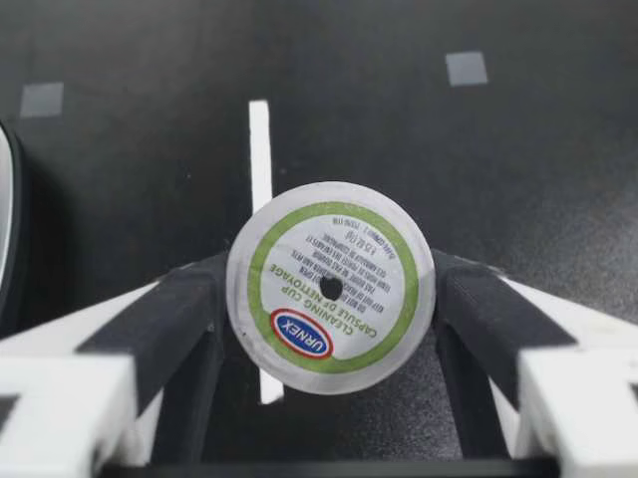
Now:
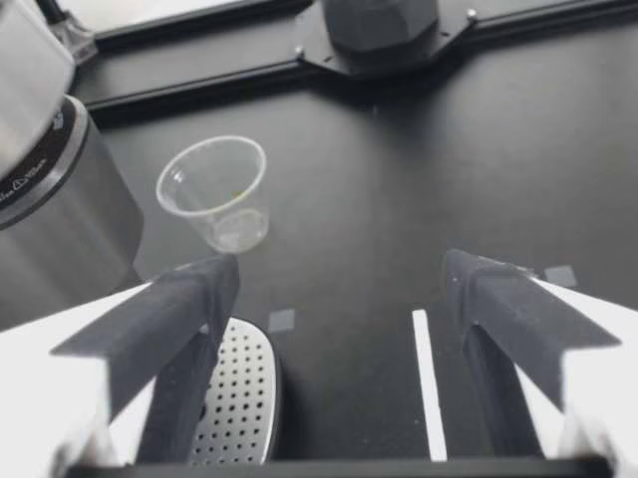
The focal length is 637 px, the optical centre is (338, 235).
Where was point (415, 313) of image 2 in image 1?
[253, 105]
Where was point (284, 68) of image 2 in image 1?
out of view
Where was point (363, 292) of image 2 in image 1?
[175, 64]
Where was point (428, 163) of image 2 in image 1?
out of view
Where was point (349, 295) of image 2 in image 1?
[153, 67]
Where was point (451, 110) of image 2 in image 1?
out of view
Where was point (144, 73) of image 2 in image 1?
out of view
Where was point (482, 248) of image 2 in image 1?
[363, 12]
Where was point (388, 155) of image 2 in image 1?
out of view
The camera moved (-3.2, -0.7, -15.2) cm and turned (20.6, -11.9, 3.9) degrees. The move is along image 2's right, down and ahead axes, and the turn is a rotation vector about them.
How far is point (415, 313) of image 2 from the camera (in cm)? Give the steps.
Same point in image 1: (253, 105)
Lens distortion: small
Corrected for the turn = (253, 105) rotated by (-20.6, 11.9, -3.9) degrees = (387, 339)
Shift in x = 387 − 415 = -28 px
Pixels from centre = 387 − 338 = 49 px
Depth = (focal length × move right − pixels from centre × move ahead) / shift = (637 × (-3.2) − 49 × (-15.2)) / (-28) = (-2038.4 − (-744.8)) / (-28) = -1293.6 / (-28) = 46.2 cm
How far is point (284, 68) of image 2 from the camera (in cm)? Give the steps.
Same point in image 1: out of view, so can't triangulate
Depth by eye ≈ 65.9 cm
